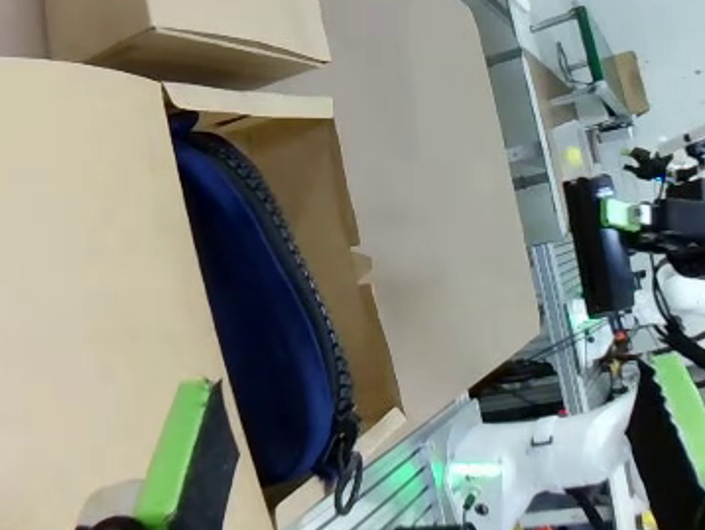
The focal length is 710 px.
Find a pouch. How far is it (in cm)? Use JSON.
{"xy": [262, 314], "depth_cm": 37.0}
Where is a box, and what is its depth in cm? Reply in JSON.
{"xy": [6, 233], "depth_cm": 22.0}
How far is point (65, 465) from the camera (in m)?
0.21
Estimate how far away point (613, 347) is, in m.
2.29
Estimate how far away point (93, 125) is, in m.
0.28
